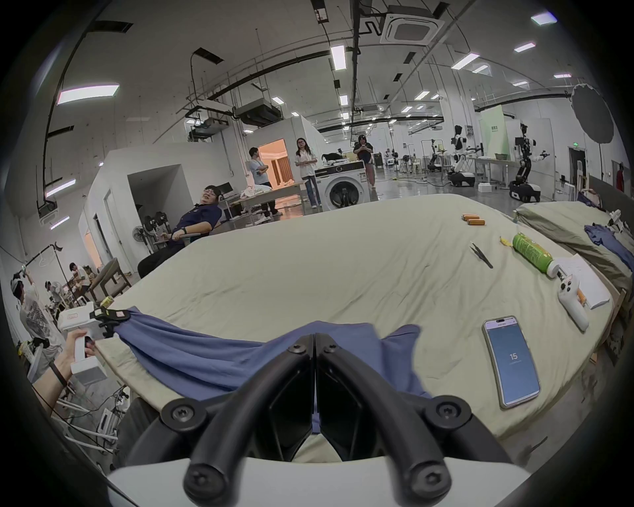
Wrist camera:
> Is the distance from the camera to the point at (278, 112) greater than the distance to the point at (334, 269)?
Yes
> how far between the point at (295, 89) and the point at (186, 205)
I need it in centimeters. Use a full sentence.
The vector from the point at (295, 89) to the point at (186, 205) has a length of 693 centimeters.
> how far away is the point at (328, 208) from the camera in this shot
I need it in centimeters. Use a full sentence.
Relative to the camera, the point at (328, 208) sits at a depth of 225 centimeters.
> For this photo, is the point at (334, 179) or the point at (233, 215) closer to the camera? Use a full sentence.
Of the point at (334, 179) and the point at (233, 215), the lower depth value goes to the point at (334, 179).
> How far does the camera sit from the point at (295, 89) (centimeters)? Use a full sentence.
The distance between the camera and the point at (295, 89) comes out to 642 centimeters.
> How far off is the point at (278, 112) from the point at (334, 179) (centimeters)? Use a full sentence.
The distance separating the point at (334, 179) and the point at (278, 112) is roughly 577 centimeters.
